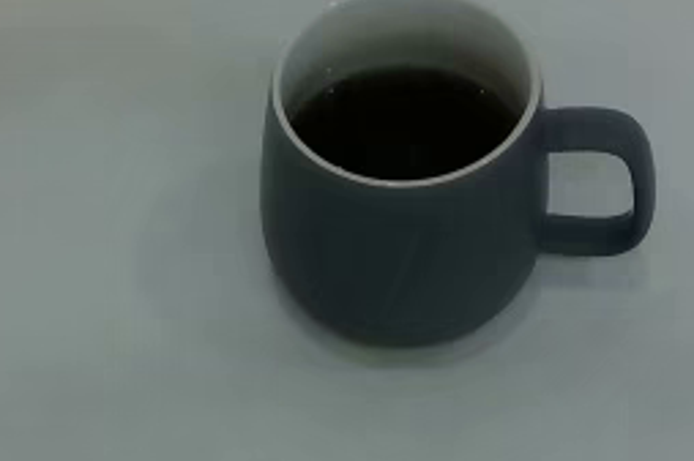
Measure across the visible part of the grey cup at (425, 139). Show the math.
Physical span: about 11.0 cm
Endpoints: (352, 0), (510, 299)
Apparent span = sqrt((510 - 352)^2 + (299 - 0)^2) = 338 px
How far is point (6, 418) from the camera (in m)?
0.545
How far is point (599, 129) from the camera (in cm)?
54.4
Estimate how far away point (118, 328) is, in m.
0.561
